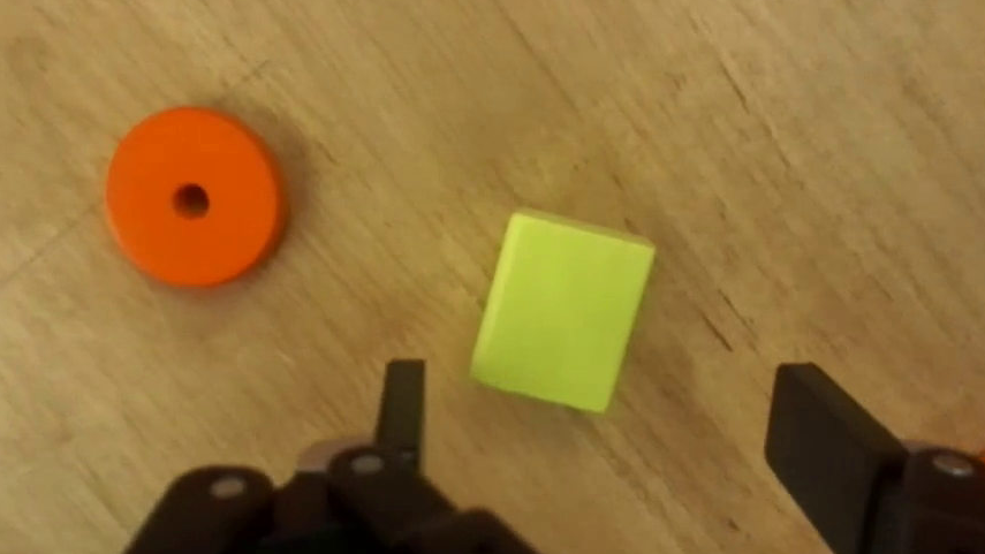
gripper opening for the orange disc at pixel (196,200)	3.7 cm
